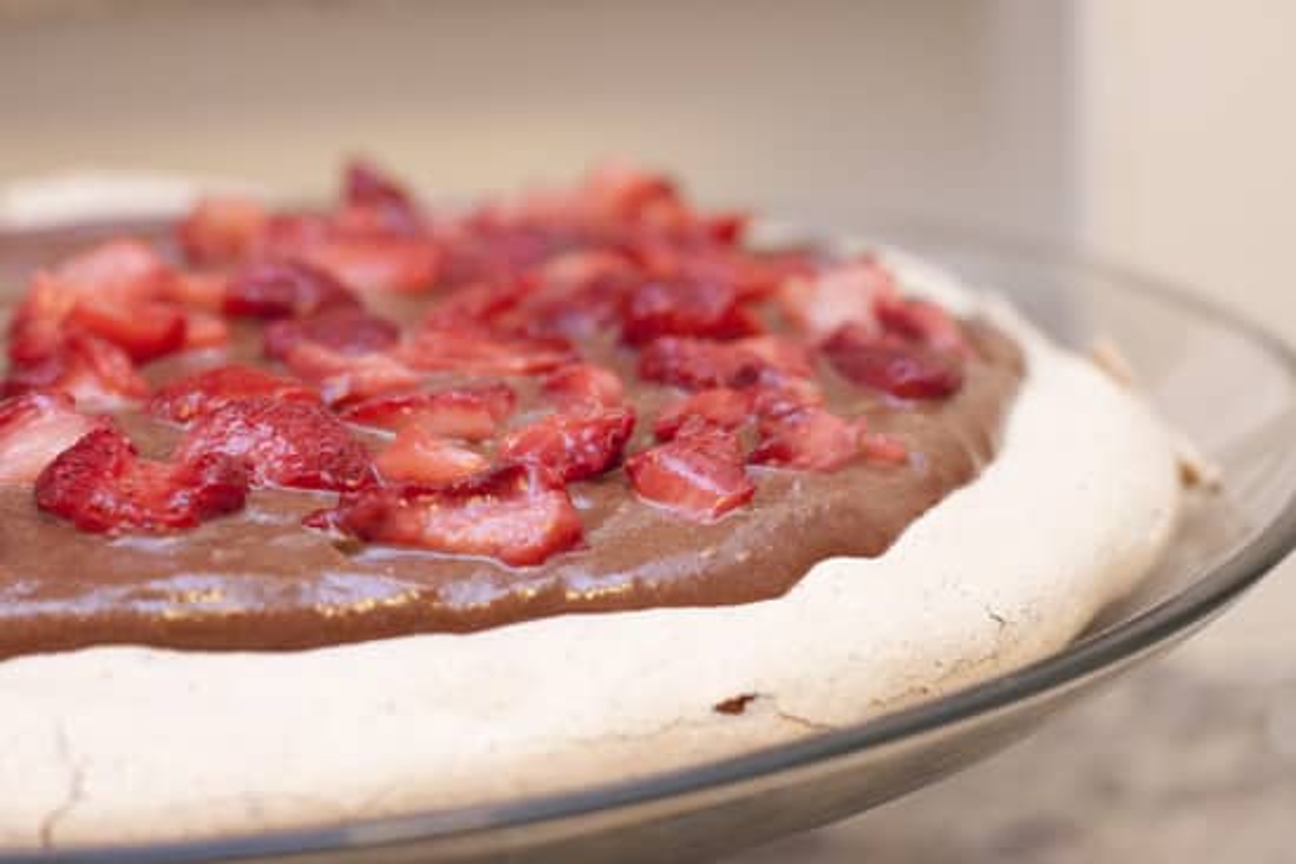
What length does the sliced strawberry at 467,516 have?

Maybe 0.03 m.

